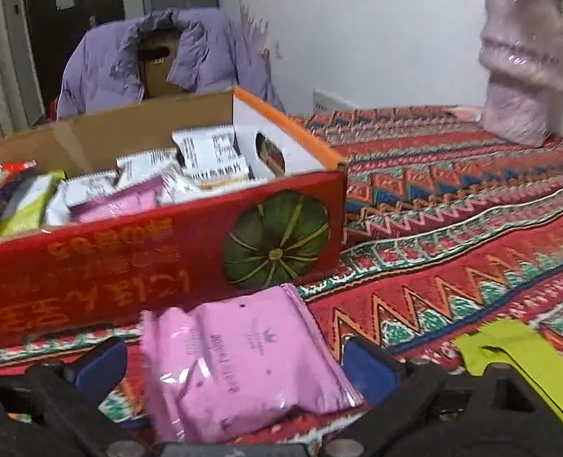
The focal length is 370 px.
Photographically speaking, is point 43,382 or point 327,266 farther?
point 327,266

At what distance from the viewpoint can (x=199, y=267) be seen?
0.18 metres

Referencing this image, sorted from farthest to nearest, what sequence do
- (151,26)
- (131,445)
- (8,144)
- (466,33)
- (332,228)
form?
(151,26) > (466,33) > (8,144) > (332,228) > (131,445)

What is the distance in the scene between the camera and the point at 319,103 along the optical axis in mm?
1324

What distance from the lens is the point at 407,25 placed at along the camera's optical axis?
0.79 metres

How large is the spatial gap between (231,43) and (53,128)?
766 millimetres

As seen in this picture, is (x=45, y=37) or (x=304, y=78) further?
(x=45, y=37)

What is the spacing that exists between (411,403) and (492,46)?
0.52 m

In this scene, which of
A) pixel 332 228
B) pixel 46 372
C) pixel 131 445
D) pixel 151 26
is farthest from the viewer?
pixel 151 26

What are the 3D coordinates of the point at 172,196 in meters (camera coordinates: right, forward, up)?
(-0.069, 0.232, 0.021)

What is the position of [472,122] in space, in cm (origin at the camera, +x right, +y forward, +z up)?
(29.7, 50.7, 16.4)

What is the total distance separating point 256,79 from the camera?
3.283ft

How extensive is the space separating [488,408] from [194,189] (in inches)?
8.59

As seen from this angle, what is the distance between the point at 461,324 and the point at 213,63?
0.94 m

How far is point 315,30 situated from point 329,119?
0.94 m

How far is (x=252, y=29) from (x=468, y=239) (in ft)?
6.46

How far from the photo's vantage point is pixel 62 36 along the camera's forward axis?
3354mm

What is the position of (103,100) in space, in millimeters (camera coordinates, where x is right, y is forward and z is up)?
(-475, 898, 360)

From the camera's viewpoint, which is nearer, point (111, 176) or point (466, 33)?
point (111, 176)

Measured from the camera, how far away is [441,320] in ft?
0.61

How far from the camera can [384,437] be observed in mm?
63

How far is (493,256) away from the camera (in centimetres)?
23.0

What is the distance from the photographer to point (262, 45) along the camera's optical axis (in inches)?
70.46
